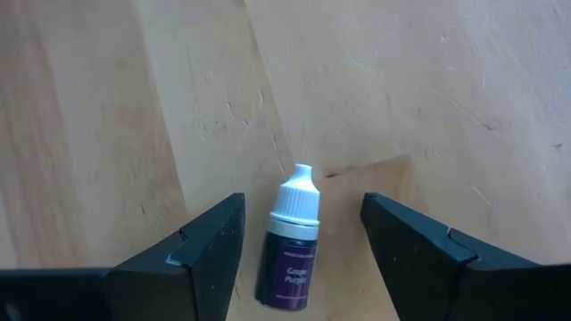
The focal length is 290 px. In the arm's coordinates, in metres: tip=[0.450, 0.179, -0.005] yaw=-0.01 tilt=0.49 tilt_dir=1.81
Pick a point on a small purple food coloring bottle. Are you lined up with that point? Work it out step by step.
Small purple food coloring bottle: pixel (287, 254)
Going straight down, the gripper lands at: (312, 209)
Offset right in the image: about -0.007 m
Offset up in the image: about -0.014 m
Image right, in the arm's axes = (cos(yaw), sin(yaw)) = (cos(-0.01), sin(-0.01)) = (1.000, -0.010)
Image up, in the arm's axes = (-sin(yaw), cos(yaw)) = (0.010, 1.000)
Move = offset right * image right + offset up * image up = -0.007 * (1.000, -0.010) + (-0.014) * (0.010, 1.000) = (-0.007, -0.014) m
Target = tip + move = (0.450, 0.179) + (-0.007, -0.014) = (0.443, 0.165) m
Distance to move = sqrt((-0.007)^2 + (-0.014)^2) = 0.016 m
Lined up (within 0.02 m)? 0.016 < 0.02, so yes
